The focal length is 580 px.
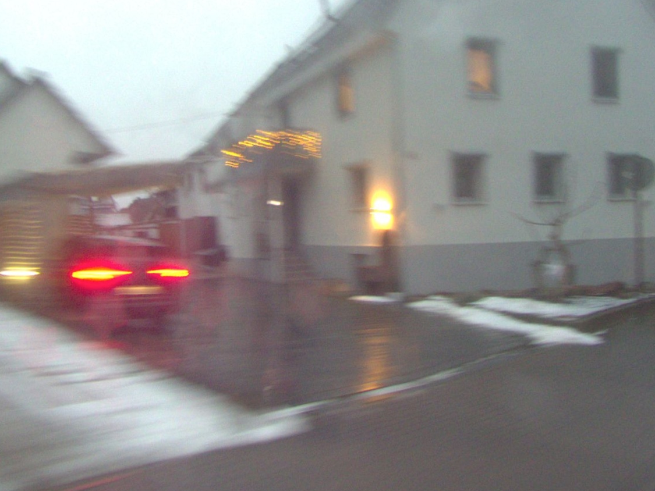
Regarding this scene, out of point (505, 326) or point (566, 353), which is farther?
point (505, 326)

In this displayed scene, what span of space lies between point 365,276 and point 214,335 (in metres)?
5.77

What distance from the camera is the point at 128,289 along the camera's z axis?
29.0ft

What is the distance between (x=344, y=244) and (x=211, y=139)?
42.2ft

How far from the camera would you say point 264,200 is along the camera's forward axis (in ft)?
61.9

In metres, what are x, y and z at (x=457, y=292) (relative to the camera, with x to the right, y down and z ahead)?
(2.89, 1.04, 13.83)

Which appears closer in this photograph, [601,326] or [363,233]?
[601,326]

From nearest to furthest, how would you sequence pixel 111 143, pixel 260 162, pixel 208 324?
pixel 208 324
pixel 111 143
pixel 260 162

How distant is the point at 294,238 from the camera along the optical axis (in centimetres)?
1916

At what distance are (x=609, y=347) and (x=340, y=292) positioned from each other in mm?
6282

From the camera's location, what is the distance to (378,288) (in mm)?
14360

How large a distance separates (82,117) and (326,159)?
6920 mm

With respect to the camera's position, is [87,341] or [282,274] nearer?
[87,341]

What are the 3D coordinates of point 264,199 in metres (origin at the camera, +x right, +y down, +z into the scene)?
(-2.10, -1.47, 18.88)

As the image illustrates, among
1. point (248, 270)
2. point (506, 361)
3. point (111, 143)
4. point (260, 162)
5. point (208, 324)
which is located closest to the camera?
point (208, 324)

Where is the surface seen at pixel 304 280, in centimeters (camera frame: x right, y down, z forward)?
(-71, 98, 1701)

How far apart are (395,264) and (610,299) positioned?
4.24m

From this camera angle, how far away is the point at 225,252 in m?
25.3

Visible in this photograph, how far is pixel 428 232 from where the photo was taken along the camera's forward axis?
13.8 meters

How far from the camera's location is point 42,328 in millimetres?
7117

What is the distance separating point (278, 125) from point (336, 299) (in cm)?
569

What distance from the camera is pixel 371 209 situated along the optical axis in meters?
14.8

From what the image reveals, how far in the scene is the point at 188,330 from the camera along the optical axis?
944 centimetres
